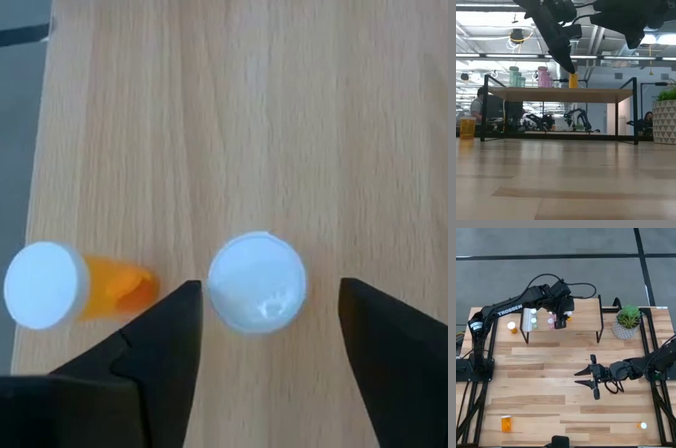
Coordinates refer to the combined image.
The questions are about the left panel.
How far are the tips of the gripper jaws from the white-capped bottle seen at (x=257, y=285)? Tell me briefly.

The distance from the fingertips to the white-capped bottle seen at (x=257, y=285) is 0.9 centimetres.

